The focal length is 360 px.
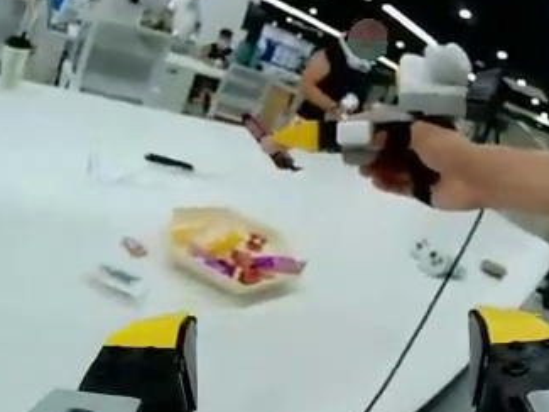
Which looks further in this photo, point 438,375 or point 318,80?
point 318,80

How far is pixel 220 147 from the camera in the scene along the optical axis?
41.84 inches

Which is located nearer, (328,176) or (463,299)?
(463,299)

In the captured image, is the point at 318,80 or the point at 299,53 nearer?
the point at 318,80

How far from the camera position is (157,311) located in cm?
39.6

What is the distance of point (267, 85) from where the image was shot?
3.525m

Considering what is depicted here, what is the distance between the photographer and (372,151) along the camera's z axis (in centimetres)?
31.8

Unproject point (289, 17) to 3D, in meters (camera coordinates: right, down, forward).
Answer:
(0.160, -2.658, 4.594)

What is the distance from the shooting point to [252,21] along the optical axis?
3935mm

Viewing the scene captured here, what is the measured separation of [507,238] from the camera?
1.266 metres

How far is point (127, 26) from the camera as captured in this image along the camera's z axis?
59.45 inches

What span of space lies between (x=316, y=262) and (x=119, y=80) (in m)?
1.569

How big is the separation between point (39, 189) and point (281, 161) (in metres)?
0.411

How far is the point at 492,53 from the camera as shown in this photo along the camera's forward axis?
4.178 metres

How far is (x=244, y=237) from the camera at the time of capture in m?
0.604

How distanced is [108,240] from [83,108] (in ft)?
2.039

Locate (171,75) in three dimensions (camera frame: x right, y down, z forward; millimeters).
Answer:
(-913, -1082, 2845)

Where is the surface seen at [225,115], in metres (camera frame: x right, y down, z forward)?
(-0.475, -0.838, 3.295)

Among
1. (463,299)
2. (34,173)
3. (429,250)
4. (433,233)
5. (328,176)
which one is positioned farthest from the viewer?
(328,176)

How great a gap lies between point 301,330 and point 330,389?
102 mm

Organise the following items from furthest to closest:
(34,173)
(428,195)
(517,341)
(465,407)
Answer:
(34,173) > (465,407) > (428,195) > (517,341)

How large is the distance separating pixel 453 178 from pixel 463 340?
0.383 metres

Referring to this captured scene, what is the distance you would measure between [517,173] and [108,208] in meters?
0.557
